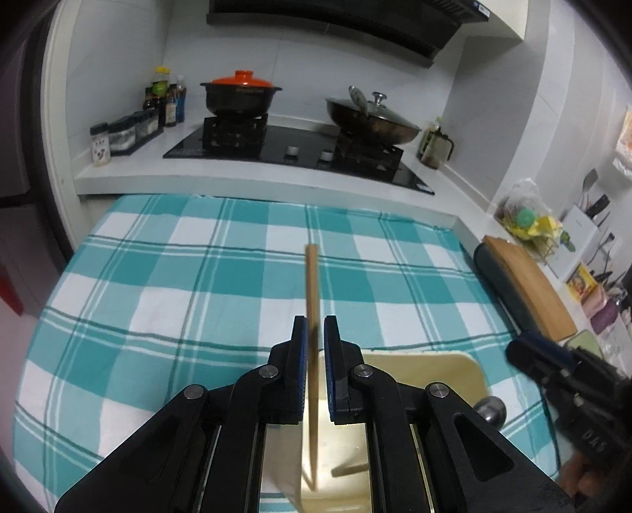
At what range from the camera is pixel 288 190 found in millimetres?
491

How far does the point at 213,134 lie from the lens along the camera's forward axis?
0.581 m

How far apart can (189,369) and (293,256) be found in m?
0.238

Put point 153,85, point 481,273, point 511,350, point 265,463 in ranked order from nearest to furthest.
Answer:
point 265,463, point 511,350, point 481,273, point 153,85

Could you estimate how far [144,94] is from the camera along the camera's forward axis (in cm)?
55.3

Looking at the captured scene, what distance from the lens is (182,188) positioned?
44.9 centimetres

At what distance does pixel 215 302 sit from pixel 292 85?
0.892m

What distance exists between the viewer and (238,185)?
1.537 feet

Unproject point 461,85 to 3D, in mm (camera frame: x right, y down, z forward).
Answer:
(649, -776, 712)

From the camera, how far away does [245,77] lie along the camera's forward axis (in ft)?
1.735

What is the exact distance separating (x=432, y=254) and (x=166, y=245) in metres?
0.530

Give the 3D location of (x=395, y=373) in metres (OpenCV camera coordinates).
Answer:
(0.065, 0.089, 0.173)

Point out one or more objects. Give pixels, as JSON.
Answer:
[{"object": "wooden chopstick", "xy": [313, 316]}]

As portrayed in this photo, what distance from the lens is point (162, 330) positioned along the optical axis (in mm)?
252

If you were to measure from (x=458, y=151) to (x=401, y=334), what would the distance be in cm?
88.4

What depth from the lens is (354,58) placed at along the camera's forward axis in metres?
0.711

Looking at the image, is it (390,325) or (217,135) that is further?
(217,135)

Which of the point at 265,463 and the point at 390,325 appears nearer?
the point at 265,463
